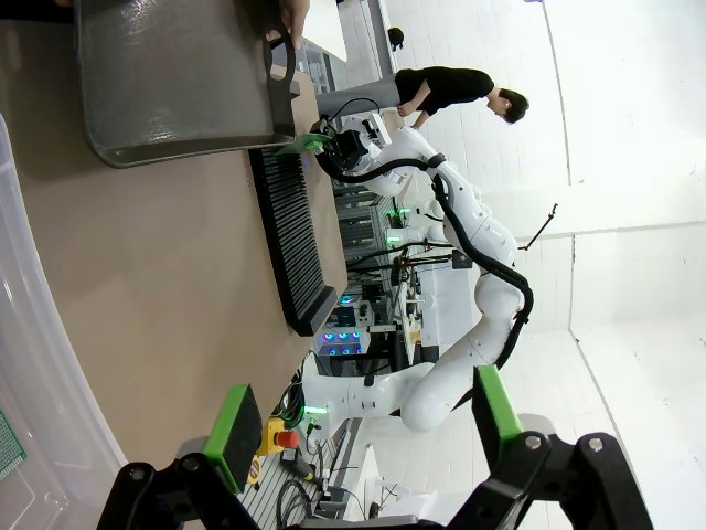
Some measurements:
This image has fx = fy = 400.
spatial distance the surface at (430, 250) to the surface at (170, 244) ... 2.42 metres
camera proximity the surface at (586, 353) vs the surface at (436, 245) ... The surface at (436, 245)
the surface at (589, 277) distance from lens ... 4.19 metres
